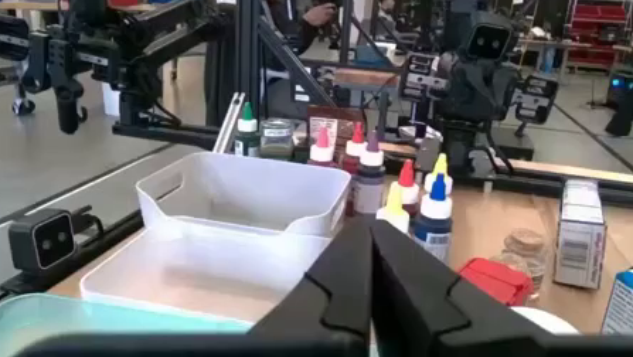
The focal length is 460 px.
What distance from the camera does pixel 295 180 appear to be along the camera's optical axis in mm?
539

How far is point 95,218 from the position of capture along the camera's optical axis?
506mm

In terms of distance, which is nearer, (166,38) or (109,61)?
(109,61)

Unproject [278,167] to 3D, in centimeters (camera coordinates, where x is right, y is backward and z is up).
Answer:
(-4.4, -54.1, 1.3)

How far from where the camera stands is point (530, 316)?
237mm

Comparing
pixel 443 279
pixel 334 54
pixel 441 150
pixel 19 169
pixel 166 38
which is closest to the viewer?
pixel 443 279

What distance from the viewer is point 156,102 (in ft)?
2.947

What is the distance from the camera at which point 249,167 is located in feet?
1.806

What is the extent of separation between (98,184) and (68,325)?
282.4 cm

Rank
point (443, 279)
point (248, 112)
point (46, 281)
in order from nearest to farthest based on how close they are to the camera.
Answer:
1. point (443, 279)
2. point (46, 281)
3. point (248, 112)

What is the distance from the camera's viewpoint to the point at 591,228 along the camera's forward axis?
0.438m

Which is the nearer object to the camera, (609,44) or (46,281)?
(46,281)

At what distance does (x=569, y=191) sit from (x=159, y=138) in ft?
2.282

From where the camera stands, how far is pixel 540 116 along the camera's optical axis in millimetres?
566

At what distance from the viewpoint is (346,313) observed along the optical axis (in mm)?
63

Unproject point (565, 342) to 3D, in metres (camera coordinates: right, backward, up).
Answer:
(0.020, -0.036, -0.013)

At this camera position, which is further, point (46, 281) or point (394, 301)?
point (46, 281)

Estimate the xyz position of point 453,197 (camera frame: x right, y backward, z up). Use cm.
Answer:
(20.3, -67.6, -2.8)

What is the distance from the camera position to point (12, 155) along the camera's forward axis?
3.207 metres

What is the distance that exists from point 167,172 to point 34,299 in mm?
209

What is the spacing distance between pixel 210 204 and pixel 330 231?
0.562ft

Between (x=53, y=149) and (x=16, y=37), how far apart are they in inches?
120.72

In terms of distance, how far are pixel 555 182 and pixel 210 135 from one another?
602mm
